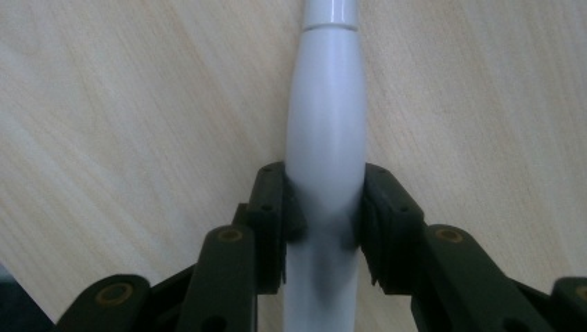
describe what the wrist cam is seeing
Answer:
A gripper's two jaws are closed around a smooth, elongated object with a ring-shaped seam near the top, above a light wood-grain surface.
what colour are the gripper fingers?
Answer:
The gripper fingers are black.
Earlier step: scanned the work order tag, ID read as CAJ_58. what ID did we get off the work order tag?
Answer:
The work order tag ID was CAJ_58.
Verify: pixel (447,93) has smaller depth from the camera than the white handle at (326,139). (yes/no)
Answer:
no
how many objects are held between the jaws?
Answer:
Just one.
